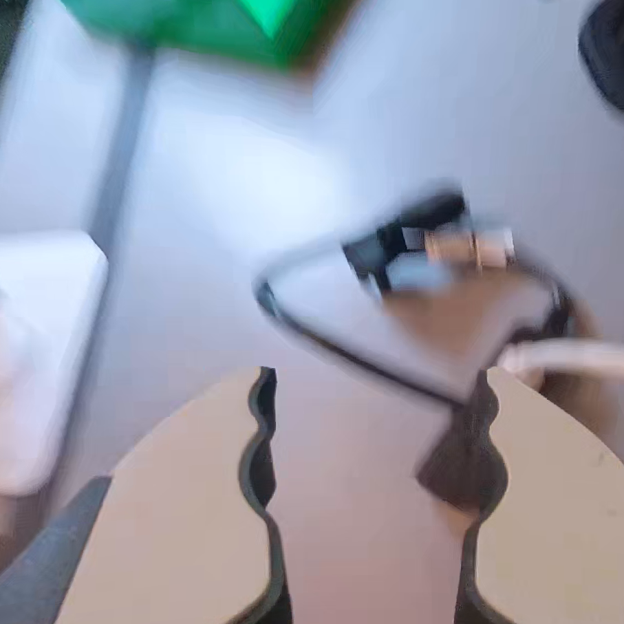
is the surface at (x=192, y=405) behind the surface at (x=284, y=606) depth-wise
Yes
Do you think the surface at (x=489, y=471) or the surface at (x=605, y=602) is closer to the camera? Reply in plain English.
I'd say the surface at (x=605, y=602).
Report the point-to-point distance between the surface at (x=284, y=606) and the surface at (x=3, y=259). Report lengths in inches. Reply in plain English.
About 23 inches apart.
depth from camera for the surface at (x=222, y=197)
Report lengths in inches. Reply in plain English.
Roughly 20 inches from the viewpoint.
